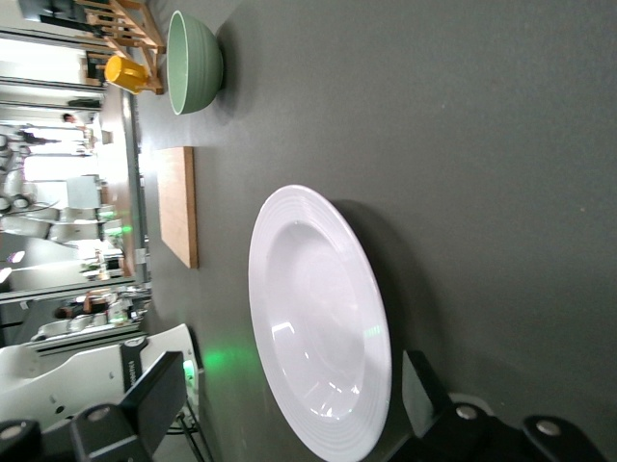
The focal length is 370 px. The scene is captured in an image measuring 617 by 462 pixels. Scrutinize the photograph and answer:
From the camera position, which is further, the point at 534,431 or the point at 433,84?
the point at 433,84

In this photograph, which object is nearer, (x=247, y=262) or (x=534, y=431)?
(x=534, y=431)

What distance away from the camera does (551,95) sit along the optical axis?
0.524 ft

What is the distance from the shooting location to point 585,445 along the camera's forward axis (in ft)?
0.294

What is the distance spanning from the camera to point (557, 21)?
0.511ft

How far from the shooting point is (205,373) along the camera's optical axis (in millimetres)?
743

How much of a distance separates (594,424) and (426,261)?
4.23 inches

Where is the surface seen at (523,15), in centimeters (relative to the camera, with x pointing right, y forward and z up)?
(9.6, 16.7, 9.8)

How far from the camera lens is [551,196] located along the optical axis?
0.163 meters

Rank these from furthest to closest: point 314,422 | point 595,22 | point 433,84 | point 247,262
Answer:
point 247,262 > point 314,422 > point 433,84 > point 595,22

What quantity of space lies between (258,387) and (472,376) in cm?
35.6

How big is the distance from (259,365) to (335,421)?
224 millimetres

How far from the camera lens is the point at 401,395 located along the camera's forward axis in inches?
9.97

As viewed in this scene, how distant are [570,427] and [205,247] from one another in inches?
24.71

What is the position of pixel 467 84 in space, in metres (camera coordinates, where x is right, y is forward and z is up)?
(0.082, 0.194, 0.078)

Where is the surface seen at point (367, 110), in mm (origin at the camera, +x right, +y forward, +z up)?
(40, 263, 86)

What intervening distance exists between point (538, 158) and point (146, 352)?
80.5 cm

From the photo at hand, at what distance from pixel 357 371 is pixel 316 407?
6.5 centimetres

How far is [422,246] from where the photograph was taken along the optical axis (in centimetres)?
22.9

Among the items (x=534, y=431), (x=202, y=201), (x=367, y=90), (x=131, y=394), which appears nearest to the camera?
(x=534, y=431)

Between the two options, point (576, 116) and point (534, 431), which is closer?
point (534, 431)

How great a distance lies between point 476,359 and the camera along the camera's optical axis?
20.1 cm

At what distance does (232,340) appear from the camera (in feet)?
1.884
